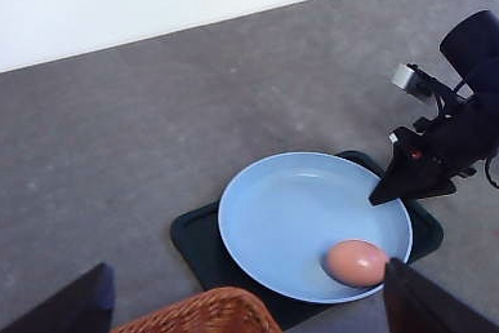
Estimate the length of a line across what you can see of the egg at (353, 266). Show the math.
Actual size ~ 4.7 cm
Edges: (349, 284), (361, 240)
Apparent size = sqrt((361 - 349)**2 + (284 - 240)**2) = 46 px
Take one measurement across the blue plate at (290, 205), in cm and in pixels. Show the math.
Actual size ~ 20.8 cm
Edges: (219, 203), (409, 251)
Apparent size = sqrt((409 - 219)**2 + (251 - 203)**2) = 196 px
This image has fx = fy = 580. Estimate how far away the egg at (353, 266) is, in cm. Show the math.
Distance = focal length * actual size / apparent size = 580 * 4.7 / 46 = 59.3 cm
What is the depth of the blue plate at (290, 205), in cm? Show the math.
Distance = focal length * actual size / apparent size = 580 * 20.8 / 196 = 61.6 cm
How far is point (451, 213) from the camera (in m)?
0.69
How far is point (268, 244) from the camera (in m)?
0.62
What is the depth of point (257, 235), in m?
0.63
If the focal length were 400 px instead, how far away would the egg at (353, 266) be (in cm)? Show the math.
Distance = focal length * actual size / apparent size = 400 * 4.7 / 46 = 40.9 cm
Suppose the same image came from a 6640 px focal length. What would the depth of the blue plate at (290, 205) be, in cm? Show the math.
Distance = focal length * actual size / apparent size = 6640 * 20.8 / 196 = 704.7 cm
